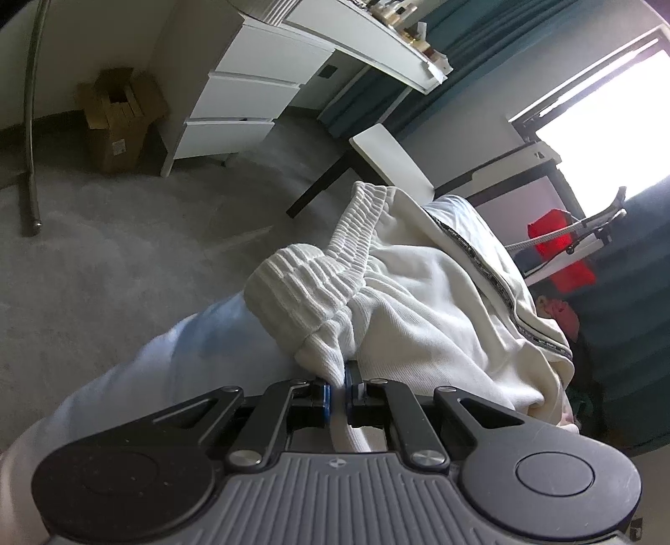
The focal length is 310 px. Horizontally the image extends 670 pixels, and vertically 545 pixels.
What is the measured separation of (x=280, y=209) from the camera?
118.9 cm

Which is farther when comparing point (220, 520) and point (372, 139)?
point (372, 139)

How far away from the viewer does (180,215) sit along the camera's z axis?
888 mm

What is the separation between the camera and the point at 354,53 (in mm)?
815

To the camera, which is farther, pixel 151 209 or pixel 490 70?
pixel 490 70

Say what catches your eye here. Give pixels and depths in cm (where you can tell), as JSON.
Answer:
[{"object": "cardboard box", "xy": [119, 119], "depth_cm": 63.3}, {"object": "bright window", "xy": [606, 122]}]

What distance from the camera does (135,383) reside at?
0.483ft

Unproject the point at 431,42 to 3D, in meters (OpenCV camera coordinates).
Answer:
(0.509, -1.377, 1.277)

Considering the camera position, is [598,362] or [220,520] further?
[598,362]

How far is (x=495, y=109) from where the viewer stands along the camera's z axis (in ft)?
4.615

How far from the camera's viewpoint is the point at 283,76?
765mm

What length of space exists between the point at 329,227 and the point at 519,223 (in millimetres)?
1098

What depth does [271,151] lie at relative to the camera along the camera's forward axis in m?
1.312

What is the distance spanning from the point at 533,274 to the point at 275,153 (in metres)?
1.249

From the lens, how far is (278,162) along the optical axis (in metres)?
1.305

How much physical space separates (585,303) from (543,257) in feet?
2.191

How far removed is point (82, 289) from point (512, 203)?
6.500 ft

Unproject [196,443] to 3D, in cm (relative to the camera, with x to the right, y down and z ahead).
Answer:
(-3.4, 3.6, 6.0)
